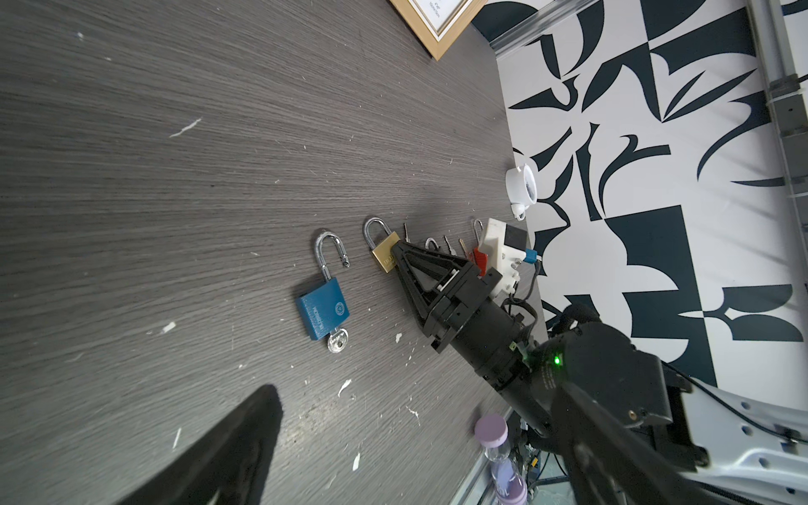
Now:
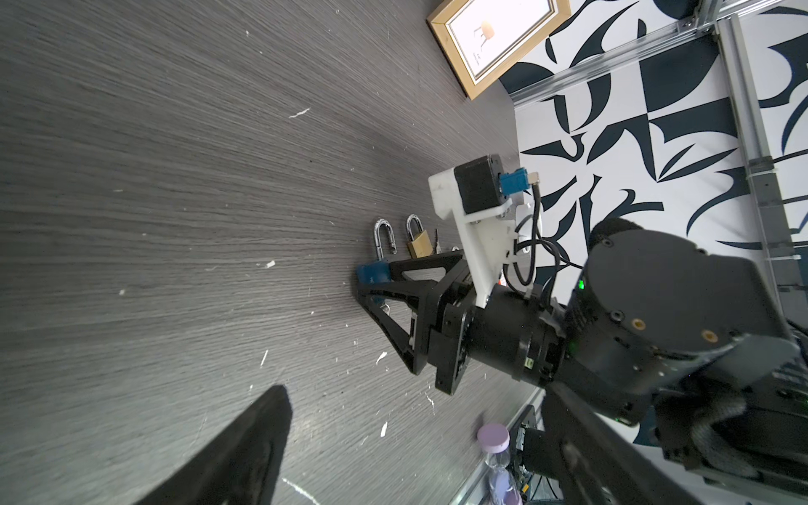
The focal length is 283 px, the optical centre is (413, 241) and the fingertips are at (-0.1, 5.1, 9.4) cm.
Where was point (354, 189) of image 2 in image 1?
[283, 204]
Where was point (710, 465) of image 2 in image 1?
out of view
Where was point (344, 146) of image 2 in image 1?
[260, 155]
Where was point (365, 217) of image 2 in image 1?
[303, 234]
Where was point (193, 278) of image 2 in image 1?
[47, 378]
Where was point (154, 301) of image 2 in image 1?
out of view
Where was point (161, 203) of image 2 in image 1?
out of view
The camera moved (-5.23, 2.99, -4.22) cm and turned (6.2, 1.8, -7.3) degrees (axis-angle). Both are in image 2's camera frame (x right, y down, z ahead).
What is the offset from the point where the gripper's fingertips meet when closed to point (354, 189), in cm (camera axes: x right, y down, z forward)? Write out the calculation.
Match in image 1: (283, 204)
Lens distortion: small
With the camera's turn undone = (283, 204) rotated by (-6.2, -1.8, 7.3) degrees = (278, 218)
Disparity in x = 278 - 354 = -76 px
Pixels from centre = 278 - 413 = -135 px
Depth = (focal length * move right - pixels from centre * move ahead) / disparity = (283 * (-5.23) - (-135) * (-4.22)) / (-76) = (-1480.09 - 569.7) / (-76) = -2049.79 / (-76) = 27.0 cm
Right of the camera ~ -5.7 cm
Down from the camera ~ -4.7 cm
Offset = (right, down, depth) - fingertips = (-5.7, -4.7, 27.0) - (-0.1, 5.1, 9.4) = (-5.6, -9.8, 17.6) cm
Between the fingers? no
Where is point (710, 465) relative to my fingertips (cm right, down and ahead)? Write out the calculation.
Match in image 1: out of view, so can't triangulate
Depth by eye ~ 14.8 cm
Right of the camera ~ 15.6 cm
Down from the camera ~ 11.0 cm
Offset = (right, down, depth) - fingertips = (15.6, 11.0, 14.8) - (-0.1, 5.1, 9.4) = (15.7, 5.9, 5.4) cm
Between the fingers? no
